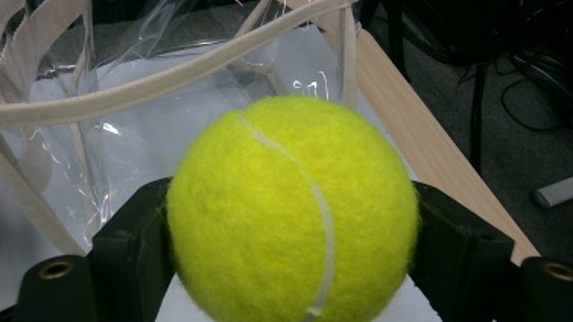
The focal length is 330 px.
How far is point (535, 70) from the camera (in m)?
1.471
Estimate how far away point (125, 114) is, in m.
0.380
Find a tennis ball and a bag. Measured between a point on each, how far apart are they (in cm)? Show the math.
Tennis ball: pixel (292, 214), depth ≈ 6.7 cm
Bag: pixel (96, 96), depth ≈ 12.7 cm
Difference in the image plane ≈ 8.0 cm
Depth difference = 12.7 - 6.7 = 6.0 cm
Total distance = sqrt(difference in the image plane^2 + depth difference^2) = sqrt(8.0^2 + 6.0^2) = 10.0 cm
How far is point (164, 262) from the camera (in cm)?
8.4
